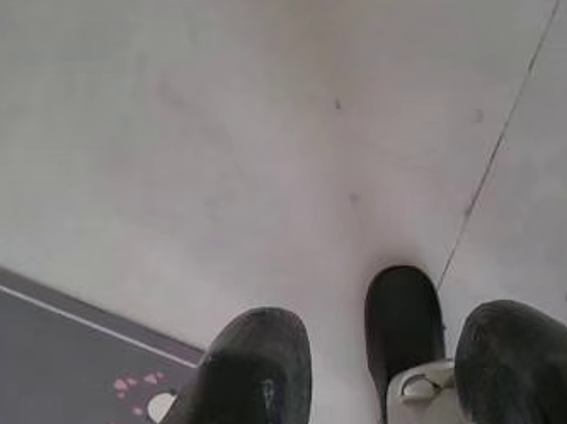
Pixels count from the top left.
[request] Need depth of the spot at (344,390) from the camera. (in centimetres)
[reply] ~65.1 centimetres.
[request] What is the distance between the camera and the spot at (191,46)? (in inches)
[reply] ~27.0 inches.
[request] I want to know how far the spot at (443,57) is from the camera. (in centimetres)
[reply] ~64.5 centimetres.
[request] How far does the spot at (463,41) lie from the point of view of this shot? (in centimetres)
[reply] ~64.2 centimetres.
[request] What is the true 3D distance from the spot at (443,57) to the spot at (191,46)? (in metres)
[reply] ~0.241 metres.
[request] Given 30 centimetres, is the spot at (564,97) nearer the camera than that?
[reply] No.
